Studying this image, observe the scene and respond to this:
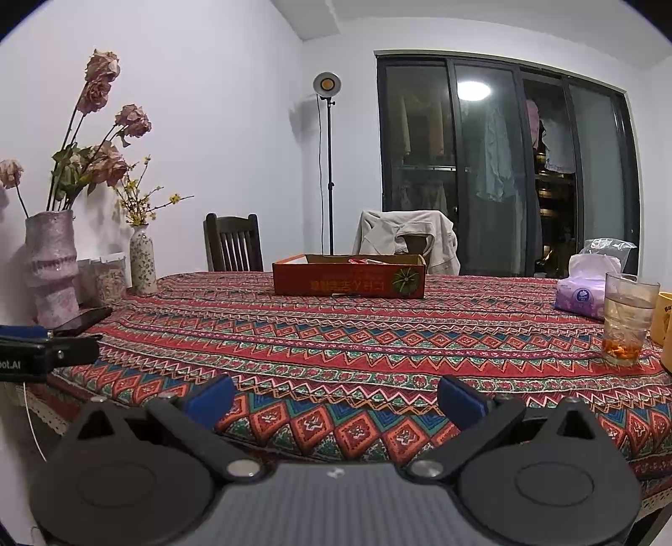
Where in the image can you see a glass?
(626, 321)

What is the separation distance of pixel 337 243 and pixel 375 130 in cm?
90.5

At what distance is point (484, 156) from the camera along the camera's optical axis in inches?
80.64

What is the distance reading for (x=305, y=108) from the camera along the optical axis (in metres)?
2.052

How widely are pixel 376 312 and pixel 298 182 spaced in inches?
74.49

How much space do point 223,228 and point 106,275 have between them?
68.7cm

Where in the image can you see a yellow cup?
[664, 319]

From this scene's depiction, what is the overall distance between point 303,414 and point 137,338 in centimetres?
33.0

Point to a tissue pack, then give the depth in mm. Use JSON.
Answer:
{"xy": [582, 294], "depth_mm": 450}

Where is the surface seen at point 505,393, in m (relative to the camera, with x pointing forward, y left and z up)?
(0.252, -0.156, -0.083)

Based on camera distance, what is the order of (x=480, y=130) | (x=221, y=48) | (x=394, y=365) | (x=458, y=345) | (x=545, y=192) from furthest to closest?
1. (x=545, y=192)
2. (x=480, y=130)
3. (x=221, y=48)
4. (x=458, y=345)
5. (x=394, y=365)

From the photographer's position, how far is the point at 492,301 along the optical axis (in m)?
0.579

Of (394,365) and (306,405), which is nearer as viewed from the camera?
(306,405)

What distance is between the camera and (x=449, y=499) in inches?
1.80

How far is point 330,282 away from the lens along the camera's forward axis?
2.147 ft

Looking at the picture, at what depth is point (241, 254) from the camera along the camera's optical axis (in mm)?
1414

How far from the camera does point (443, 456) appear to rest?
2.36 inches

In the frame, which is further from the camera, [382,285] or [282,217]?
[282,217]

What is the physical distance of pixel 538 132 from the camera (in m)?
2.194

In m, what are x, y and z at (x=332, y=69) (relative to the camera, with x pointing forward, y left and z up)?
(1.942, 0.040, 1.831)
